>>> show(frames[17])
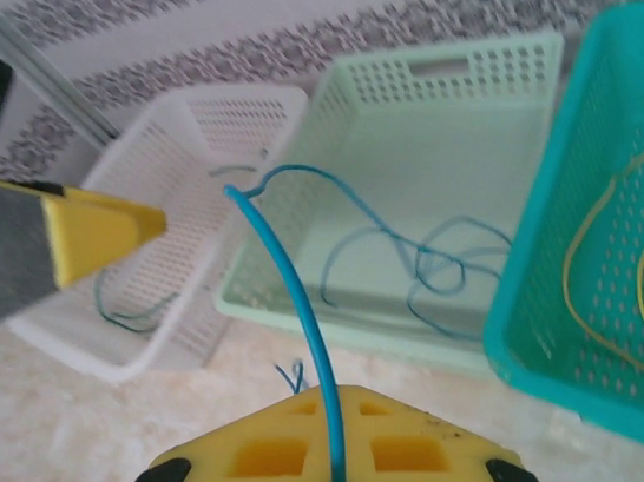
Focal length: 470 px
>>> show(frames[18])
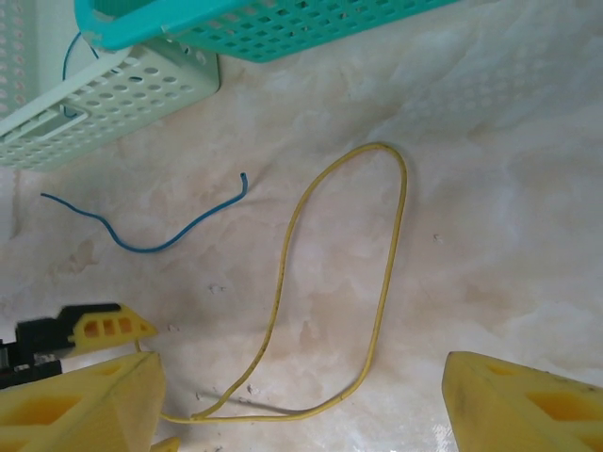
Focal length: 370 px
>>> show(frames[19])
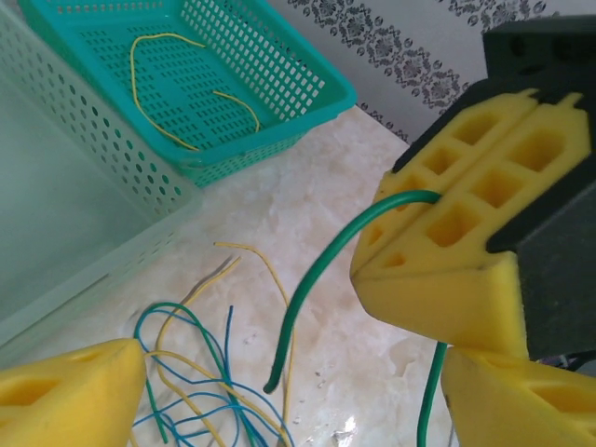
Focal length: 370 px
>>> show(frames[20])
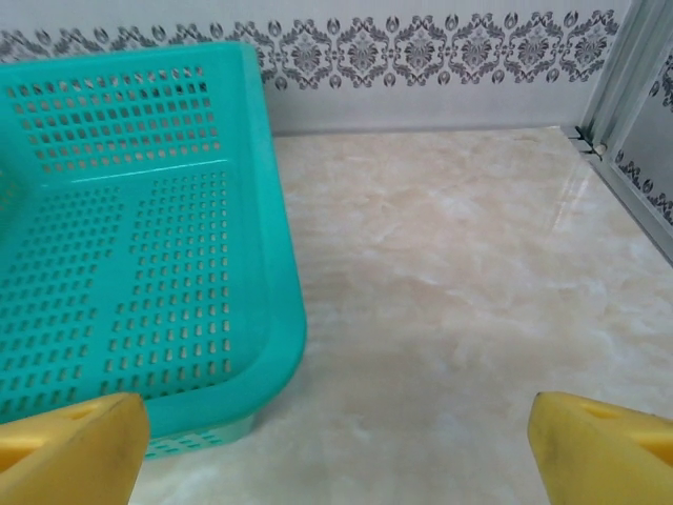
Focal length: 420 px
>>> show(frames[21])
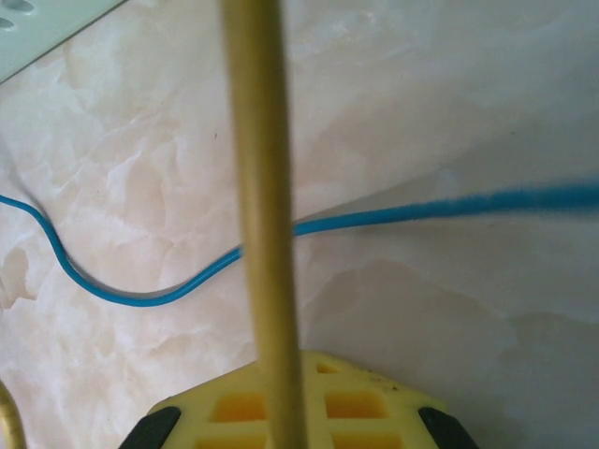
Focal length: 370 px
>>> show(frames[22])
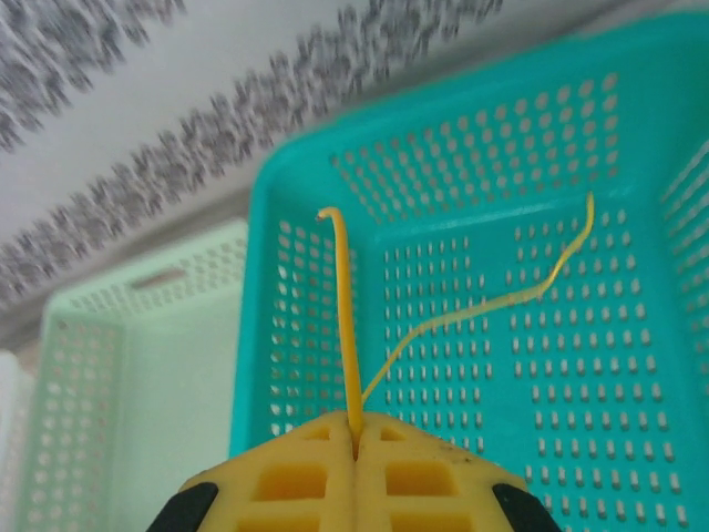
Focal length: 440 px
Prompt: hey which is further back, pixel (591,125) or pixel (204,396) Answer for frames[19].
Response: pixel (204,396)

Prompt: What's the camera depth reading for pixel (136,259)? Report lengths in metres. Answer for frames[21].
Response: 0.128 m

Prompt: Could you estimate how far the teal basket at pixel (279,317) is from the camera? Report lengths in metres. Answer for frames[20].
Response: 0.149 m

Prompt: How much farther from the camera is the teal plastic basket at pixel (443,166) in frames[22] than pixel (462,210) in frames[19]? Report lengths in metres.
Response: 0.196 m

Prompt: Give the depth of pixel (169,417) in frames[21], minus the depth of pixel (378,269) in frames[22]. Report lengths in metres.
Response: -0.277 m

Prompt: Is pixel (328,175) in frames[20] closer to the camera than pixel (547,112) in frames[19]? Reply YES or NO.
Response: NO

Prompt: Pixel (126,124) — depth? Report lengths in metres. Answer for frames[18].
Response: 0.296 m

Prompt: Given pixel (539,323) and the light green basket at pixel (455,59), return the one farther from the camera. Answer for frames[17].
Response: the light green basket at pixel (455,59)

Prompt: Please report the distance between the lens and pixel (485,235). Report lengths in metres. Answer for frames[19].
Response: 0.074 m

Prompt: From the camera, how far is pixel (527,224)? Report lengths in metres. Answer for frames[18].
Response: 0.176 m

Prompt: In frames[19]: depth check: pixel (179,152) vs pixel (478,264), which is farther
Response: pixel (179,152)

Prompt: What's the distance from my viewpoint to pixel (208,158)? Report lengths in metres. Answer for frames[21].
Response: 0.110 m

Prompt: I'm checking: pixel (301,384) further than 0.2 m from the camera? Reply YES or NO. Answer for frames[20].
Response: YES

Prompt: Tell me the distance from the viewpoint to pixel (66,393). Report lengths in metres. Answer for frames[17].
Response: 0.544 m

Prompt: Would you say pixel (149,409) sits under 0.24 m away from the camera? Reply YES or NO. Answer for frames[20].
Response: YES

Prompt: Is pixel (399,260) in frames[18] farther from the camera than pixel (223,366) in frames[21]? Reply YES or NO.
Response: YES

